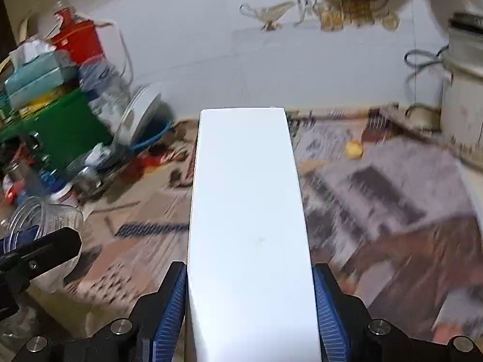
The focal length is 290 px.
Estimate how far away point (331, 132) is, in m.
0.682
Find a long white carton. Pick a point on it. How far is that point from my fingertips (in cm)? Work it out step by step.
Where the fingertips would meet: pixel (249, 278), depth: about 12.9 cm
Long white carton: pixel (250, 245), depth: about 11.8 cm
Forward = object depth - fingertip depth = 11.8 - 12.9 = -1.1 cm
Right of the fingertips: about 0.1 cm
Down from the fingertips: about -1.7 cm
Straight-line distance = sqrt(forward^2 + right^2 + down^2) = sqrt((-1.1)^2 + 0.1^2 + (-1.7)^2) = 2.0 cm
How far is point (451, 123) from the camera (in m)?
0.473
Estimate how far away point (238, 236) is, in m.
0.120
